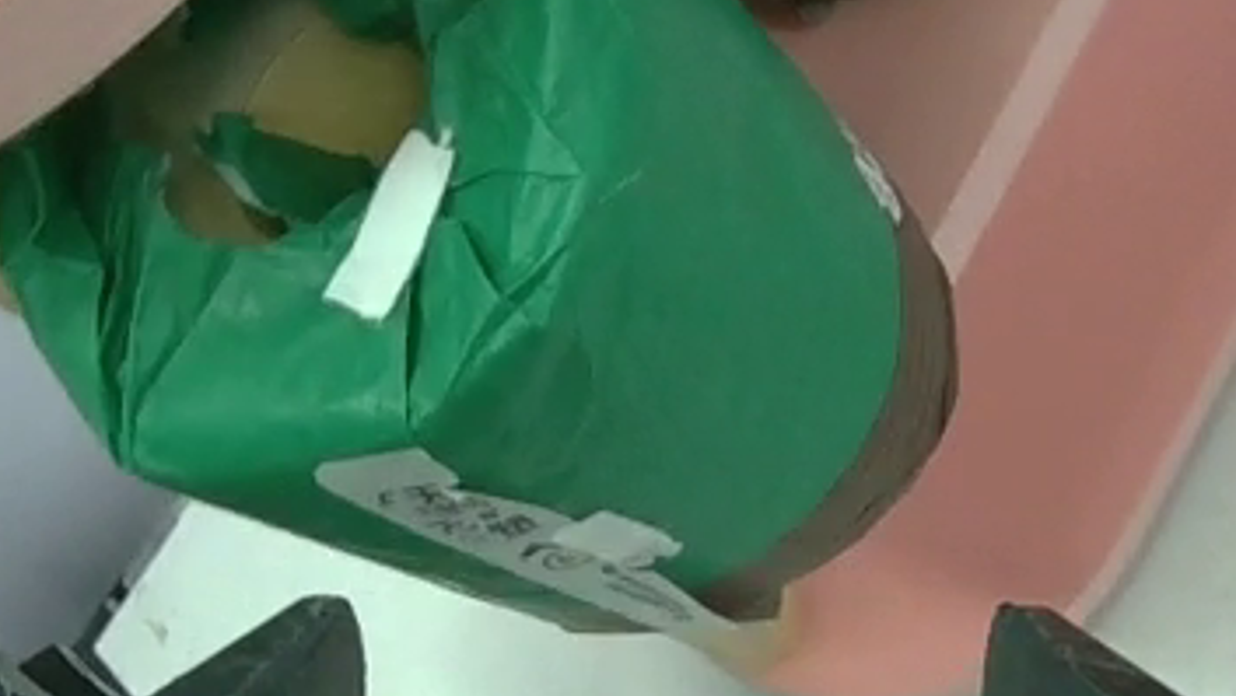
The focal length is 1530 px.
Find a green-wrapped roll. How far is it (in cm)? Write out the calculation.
Location: (614, 414)
Edge pixels: (231, 505), (748, 23)
Size in the image = √((748 - 231)² + (505 - 23)²) = 707 px
True size ≈ 10.2 cm
Distance = focal length × true size / size in the image = 1530 × 10.2 / 707 = 22.1 cm
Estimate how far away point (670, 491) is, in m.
0.228
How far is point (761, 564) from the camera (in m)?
0.260
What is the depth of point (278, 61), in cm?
23.2
